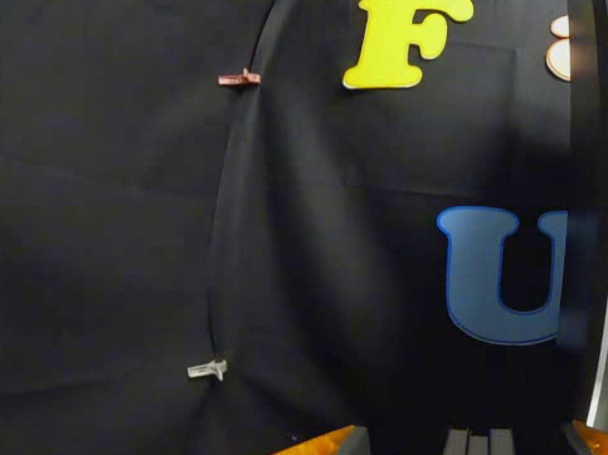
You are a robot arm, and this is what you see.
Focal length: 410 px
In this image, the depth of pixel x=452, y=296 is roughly 732 mm.
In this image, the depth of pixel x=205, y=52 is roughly 775 mm.
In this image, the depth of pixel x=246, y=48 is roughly 881 mm.
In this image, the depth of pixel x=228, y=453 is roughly 773 mm.
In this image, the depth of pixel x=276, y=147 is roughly 866 mm.
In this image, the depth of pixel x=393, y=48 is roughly 826 mm.
